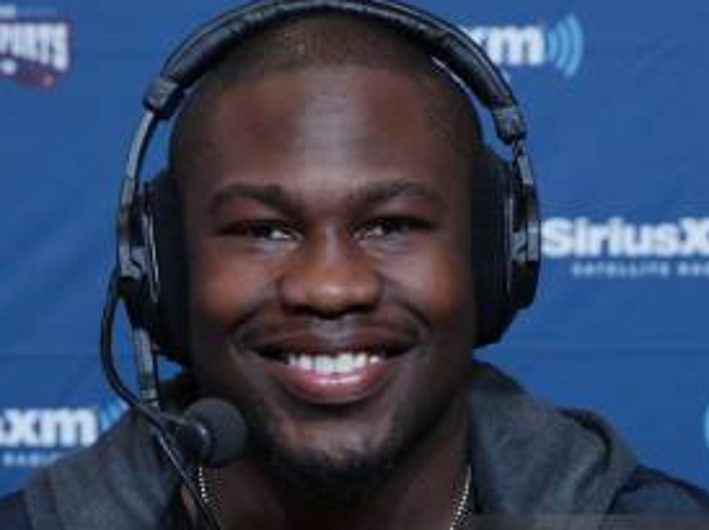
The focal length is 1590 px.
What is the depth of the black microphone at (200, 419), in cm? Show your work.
Edge pixels: (103, 305), (238, 456)
Actual size across the line of sight ~ 11.2 cm
Apparent size = sqrt((238 - 103)**2 + (456 - 305)**2) = 203 px
Depth = focal length * actual size / apparent size = 1590 * 11.2 / 203 = 87.7 cm
